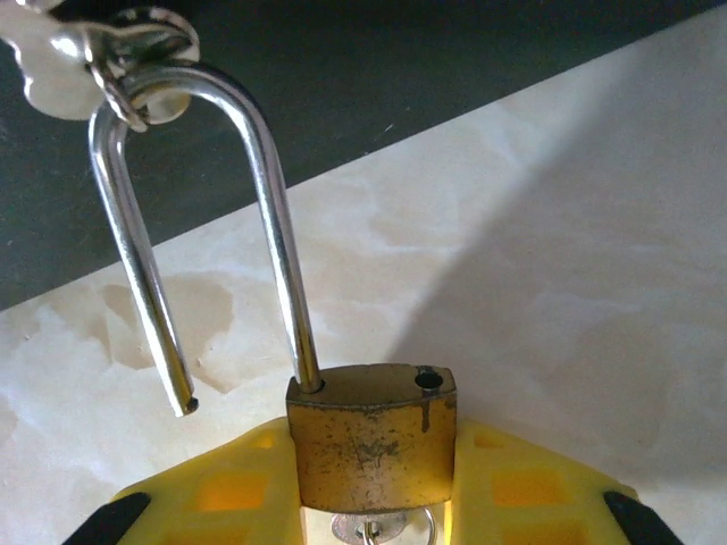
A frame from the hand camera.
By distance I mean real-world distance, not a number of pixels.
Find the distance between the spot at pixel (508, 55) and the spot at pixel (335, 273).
61 mm.
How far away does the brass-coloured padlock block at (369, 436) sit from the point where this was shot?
79 mm.
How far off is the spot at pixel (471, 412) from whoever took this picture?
95 mm.
